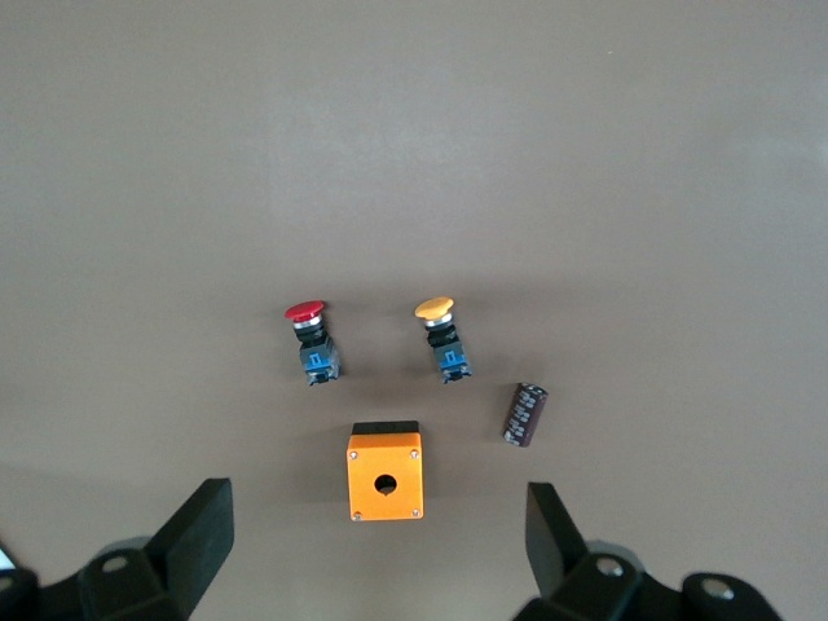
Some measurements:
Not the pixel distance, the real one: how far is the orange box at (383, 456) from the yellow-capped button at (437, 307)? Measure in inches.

6.0

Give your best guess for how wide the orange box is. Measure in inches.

2.8

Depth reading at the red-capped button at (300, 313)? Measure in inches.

18.9

